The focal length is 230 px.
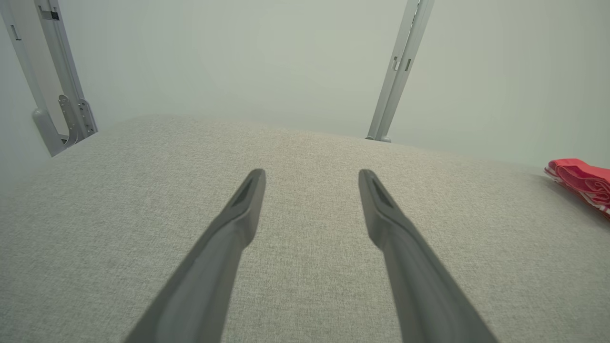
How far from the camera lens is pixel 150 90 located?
721 mm

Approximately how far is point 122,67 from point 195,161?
0.620 metres

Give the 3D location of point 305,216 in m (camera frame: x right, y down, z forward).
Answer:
(0.000, 0.057, 0.254)

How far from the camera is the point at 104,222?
21.6cm

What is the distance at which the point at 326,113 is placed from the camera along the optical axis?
766mm

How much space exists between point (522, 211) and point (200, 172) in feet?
1.453

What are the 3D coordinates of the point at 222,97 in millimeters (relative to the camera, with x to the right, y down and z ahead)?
(-261, -214, 735)

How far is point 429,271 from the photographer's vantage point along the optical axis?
6.1 cm

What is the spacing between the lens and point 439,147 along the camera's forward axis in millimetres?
832

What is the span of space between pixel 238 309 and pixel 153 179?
0.188m

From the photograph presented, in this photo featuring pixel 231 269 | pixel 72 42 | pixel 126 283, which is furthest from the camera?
pixel 72 42

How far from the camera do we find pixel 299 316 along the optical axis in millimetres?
175

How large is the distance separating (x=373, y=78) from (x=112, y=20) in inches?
30.07

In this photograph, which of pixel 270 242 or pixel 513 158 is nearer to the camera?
pixel 270 242

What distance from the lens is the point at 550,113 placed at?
0.758 m

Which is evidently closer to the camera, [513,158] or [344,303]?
[344,303]

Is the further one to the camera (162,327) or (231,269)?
(231,269)

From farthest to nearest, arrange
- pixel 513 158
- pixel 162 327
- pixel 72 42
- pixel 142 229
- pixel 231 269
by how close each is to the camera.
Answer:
pixel 513 158, pixel 72 42, pixel 142 229, pixel 231 269, pixel 162 327

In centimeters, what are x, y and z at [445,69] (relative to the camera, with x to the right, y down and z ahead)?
(42.8, -28.9, 69.5)

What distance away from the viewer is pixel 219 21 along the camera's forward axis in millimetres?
624

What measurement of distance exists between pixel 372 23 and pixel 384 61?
109 mm

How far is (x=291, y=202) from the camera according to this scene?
0.268 meters

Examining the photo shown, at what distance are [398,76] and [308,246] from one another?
25.89 inches
